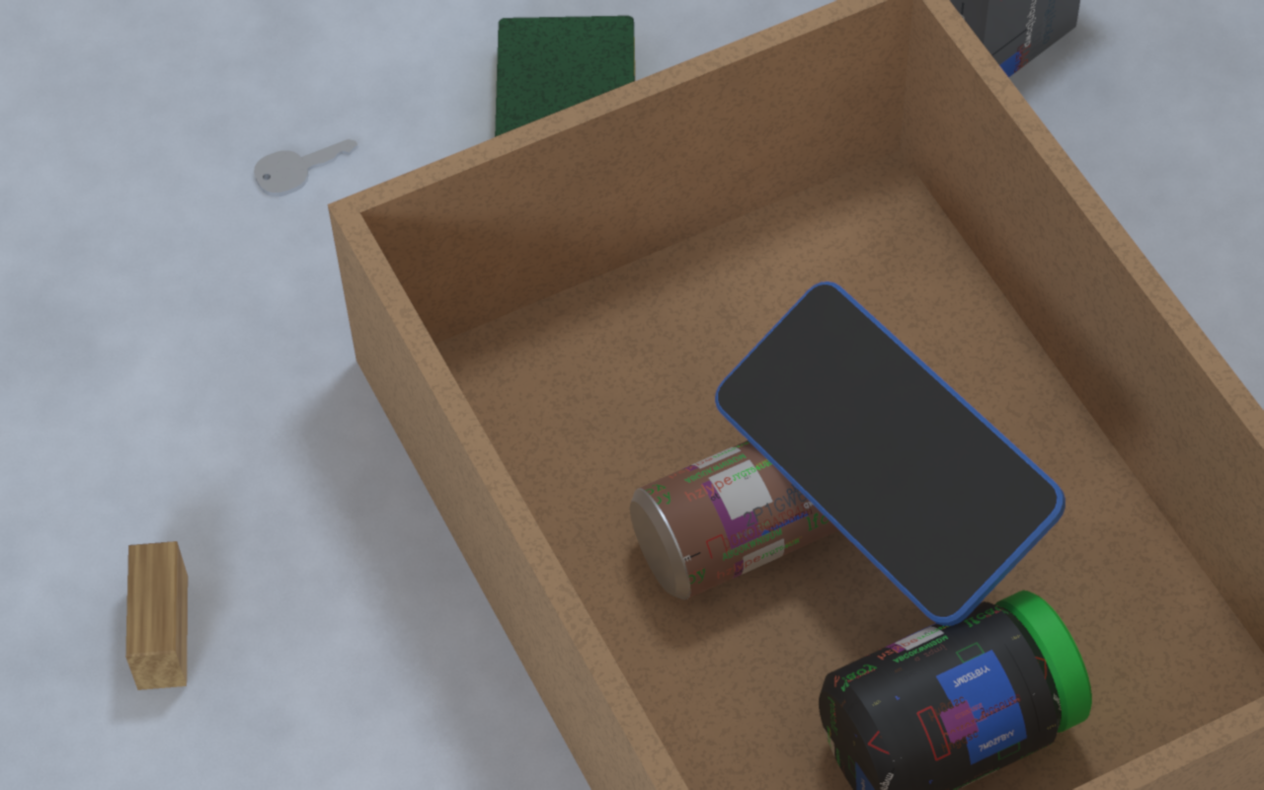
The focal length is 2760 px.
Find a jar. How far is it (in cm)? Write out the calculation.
Position in the image: (956, 698)
Edge pixels: (836, 757), (1076, 646)
Apparent span = √((1076 - 836)² + (757 - 646)²) = 264 px
Actual span ≈ 11.1 cm
Distance = focal length × actual span / apparent span = 2760 × 11.1 / 264 = 116.0 cm
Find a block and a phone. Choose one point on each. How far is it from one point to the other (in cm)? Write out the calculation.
Block: pixel (157, 615), depth ≈ 119.4 cm
Phone: pixel (890, 453), depth ≈ 117.8 cm
Difference across the image ≈ 32.3 cm
Depth difference = 119.4 - 117.8 = 1.6 cm
Total distance = √(difference across the image² + depth difference²) = √(32.3² + 1.6²) = 32.3 cm
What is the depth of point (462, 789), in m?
1.180
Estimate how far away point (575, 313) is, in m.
1.315
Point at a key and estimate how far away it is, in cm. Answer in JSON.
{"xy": [294, 167], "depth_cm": 136.9}
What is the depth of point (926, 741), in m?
1.120
